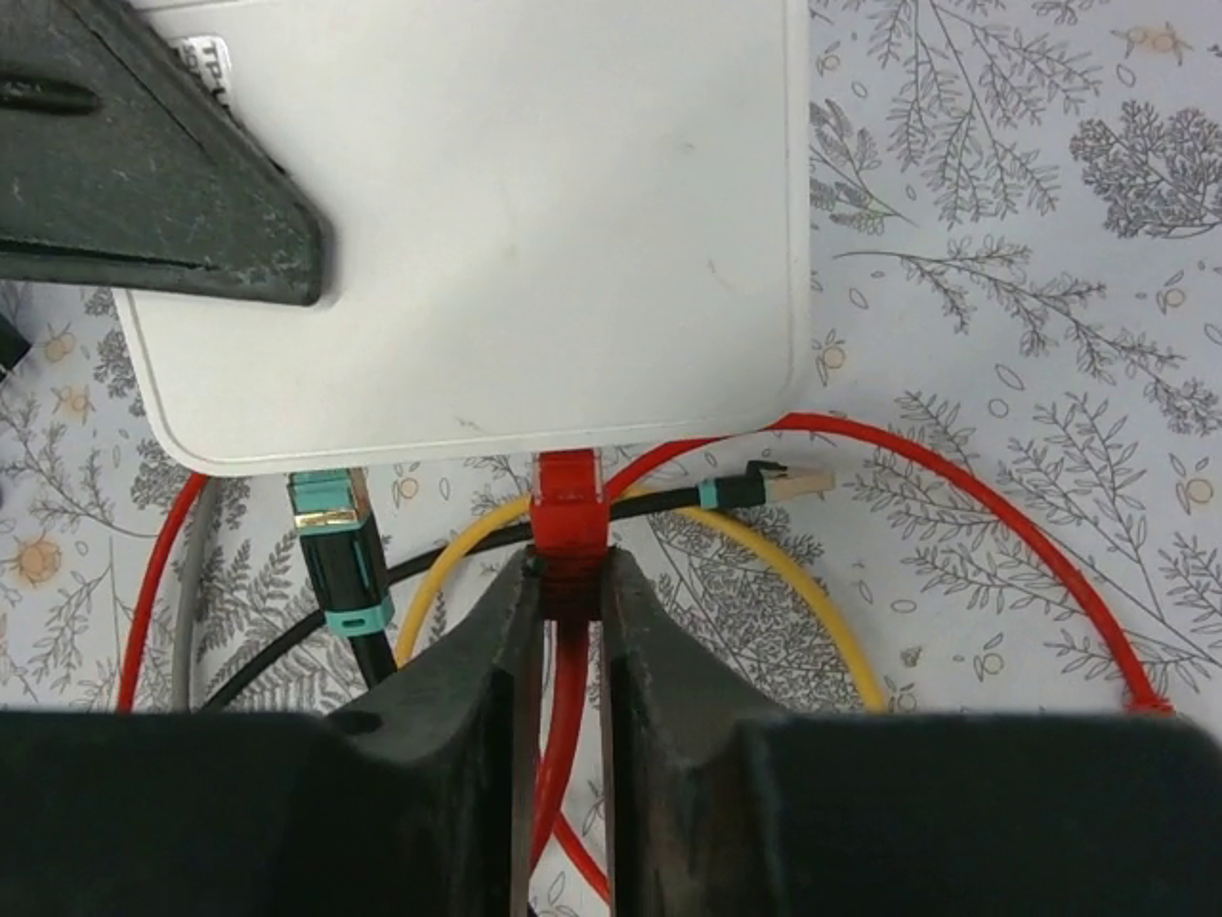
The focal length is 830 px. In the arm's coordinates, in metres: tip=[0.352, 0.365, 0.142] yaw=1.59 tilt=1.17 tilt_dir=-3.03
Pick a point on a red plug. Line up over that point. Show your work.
Red plug: pixel (569, 503)
Going straight down, the gripper lands at: (568, 569)
Gap right in the image ≈ 0.004 m
Gap up in the image ≈ 0.008 m
Image right, in the arm's axes = (cos(yaw), sin(yaw)) = (cos(1.59), sin(1.59)) = (-0.019, 1.000)
Image up, in the arm's axes = (-sin(yaw), cos(yaw)) = (-1.000, -0.019)
Move = gap right × image right + gap up × image up = 0.004 × (-0.019, 1.000) + 0.008 × (-1.000, -0.019) = (-0.008, 0.004) m
Goal = tip + move = (0.352, 0.365) + (-0.008, 0.004) = (0.344, 0.369) m
Length of the move = √((-0.008)² + 0.004²) = 0.009 m
Lined up already (within 0.02 m)? 0.009 < 0.02, so yes
